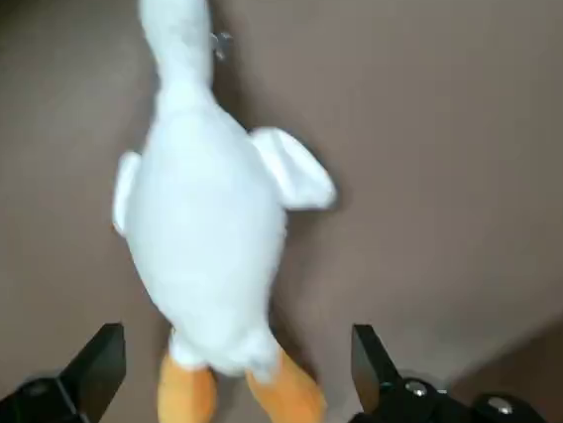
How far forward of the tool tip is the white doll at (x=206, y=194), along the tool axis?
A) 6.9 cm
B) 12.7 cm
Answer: A
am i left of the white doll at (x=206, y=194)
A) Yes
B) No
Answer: B
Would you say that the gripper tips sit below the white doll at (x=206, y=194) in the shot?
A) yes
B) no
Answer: A
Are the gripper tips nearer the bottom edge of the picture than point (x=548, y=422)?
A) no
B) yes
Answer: A
